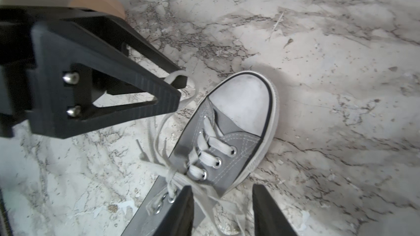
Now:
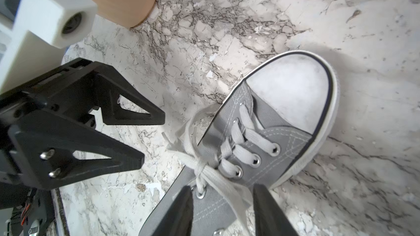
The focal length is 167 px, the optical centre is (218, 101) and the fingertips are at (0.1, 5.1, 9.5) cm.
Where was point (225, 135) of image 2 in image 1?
[193, 144]
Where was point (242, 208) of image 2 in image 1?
[210, 207]
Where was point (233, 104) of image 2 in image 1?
[198, 118]
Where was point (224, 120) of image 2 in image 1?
[191, 132]
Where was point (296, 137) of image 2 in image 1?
[248, 140]
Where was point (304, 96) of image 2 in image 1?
[252, 107]
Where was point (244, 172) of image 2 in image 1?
[209, 174]
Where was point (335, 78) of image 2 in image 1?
[274, 92]
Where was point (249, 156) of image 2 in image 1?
[212, 159]
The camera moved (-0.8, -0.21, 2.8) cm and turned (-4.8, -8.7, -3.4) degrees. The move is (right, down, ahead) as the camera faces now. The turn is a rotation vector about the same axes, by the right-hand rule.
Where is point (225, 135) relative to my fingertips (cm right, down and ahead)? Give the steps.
In image 1: (193, 144)
Lens distortion: small
With the camera's turn undone = (193, 144) rotated by (4.8, 8.7, 3.4) degrees = (217, 128)
Shift in x = 217 - 225 = -8 px, too small to triangulate
Depth ~ 14.7 cm
Right of the camera ~ 0.7 cm
Down from the camera ~ 2.8 cm
From the fingertips = (right, down, depth) - fingertips = (0.7, 2.8, 14.7) - (0.1, 5.1, 9.5) = (0.6, -2.3, 5.2) cm
Between the fingers? no
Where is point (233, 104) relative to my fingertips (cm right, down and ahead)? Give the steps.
In image 1: (198, 118)
Lens distortion: small, but non-square pixels can throw off triangulation
Depth ~ 16.1 cm
Right of the camera = (x - centre x) * depth / focal length = (233 - 218) * 16.1 / 167 = 1.4 cm
Down from the camera = (y - centre y) * depth / focal length = (104 - 101) * 16.1 / 167 = 0.3 cm
From the fingertips = (right, down, depth) - fingertips = (1.4, 0.3, 16.1) - (0.1, 5.1, 9.5) = (1.3, -4.8, 6.6) cm
Between the fingers? no
